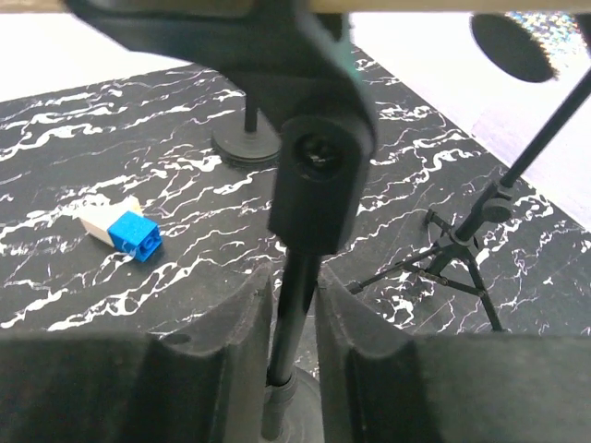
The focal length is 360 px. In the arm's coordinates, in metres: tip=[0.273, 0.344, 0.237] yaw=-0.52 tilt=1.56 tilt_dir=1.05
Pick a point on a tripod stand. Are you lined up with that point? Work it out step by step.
Tripod stand: at (456, 244)
Where the gripper would land if it went straight down: (262, 407)
Offset right in the image ≈ 0.172 m
Offset up in the image ≈ 0.126 m
Image right, in the arm's axes = (cos(yaw), sin(yaw)) = (cos(-0.52), sin(-0.52)) = (0.868, -0.497)
Image up, in the arm's axes = (-sin(yaw), cos(yaw)) = (0.497, 0.868)
Move = offset right · image right + offset up · image up = 0.172 · (0.868, -0.497) + 0.126 · (0.497, 0.868) = (0.212, 0.024) m
New position = tip + move = (0.273, 0.344) + (0.212, 0.024) = (0.485, 0.368) m
Length of the move = √(0.212² + 0.024²) = 0.213 m
Lined up (within 0.02 m)? 0.213 ≥ 0.02, so no
